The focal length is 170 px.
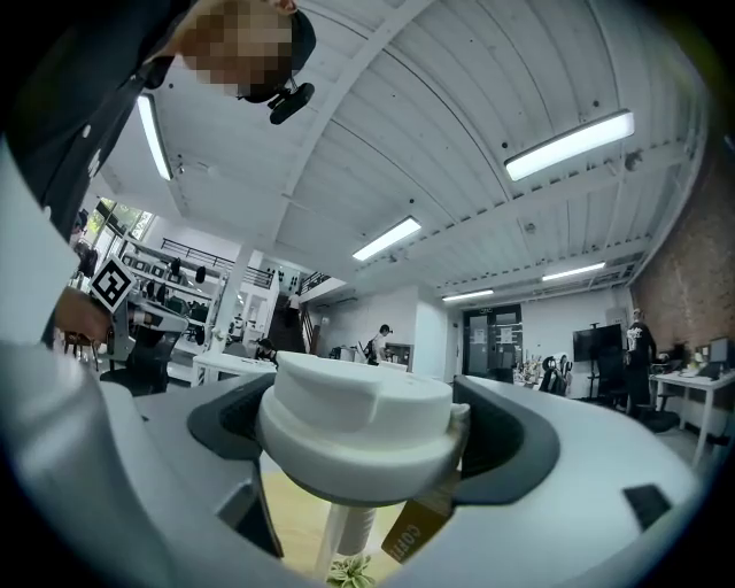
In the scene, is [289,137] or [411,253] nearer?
[289,137]

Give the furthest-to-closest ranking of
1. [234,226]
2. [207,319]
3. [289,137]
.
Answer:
[234,226], [207,319], [289,137]

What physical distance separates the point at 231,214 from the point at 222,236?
1.710 feet

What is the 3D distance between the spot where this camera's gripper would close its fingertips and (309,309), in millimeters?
6965

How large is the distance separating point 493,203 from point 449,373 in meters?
4.466

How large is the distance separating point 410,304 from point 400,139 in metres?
3.389

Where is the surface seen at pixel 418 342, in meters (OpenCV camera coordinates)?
(1.219, 1.185, 3.769)

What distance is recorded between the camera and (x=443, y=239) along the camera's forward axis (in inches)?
94.33

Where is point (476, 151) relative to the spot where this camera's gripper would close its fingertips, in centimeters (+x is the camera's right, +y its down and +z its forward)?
(103.9, -135.9, 107.8)

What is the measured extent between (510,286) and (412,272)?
2497 mm

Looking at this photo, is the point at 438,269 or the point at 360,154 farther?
the point at 438,269

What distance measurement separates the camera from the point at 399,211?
2.192 m

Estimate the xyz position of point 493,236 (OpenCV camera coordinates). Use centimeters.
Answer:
(195.8, -84.2, 223.1)

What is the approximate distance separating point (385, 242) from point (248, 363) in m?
2.199

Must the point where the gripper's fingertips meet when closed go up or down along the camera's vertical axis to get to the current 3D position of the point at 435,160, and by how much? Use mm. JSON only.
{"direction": "up", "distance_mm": 1343}

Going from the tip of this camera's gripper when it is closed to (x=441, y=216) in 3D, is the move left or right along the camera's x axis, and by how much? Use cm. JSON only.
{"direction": "right", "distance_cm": 103.7}

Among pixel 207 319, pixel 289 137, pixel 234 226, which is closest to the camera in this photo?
pixel 289 137

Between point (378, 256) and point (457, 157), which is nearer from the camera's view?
point (457, 157)

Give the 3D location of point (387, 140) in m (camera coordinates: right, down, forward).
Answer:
(0.207, -1.393, 1.300)

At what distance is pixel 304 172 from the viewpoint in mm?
1733

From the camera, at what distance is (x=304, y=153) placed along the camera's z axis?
1346 millimetres

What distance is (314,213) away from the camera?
2360 mm

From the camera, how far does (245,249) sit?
2.917 meters

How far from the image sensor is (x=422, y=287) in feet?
13.720

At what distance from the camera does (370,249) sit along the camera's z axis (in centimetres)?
242.9

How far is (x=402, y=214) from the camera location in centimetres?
222.9

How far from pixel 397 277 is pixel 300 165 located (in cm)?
327.6
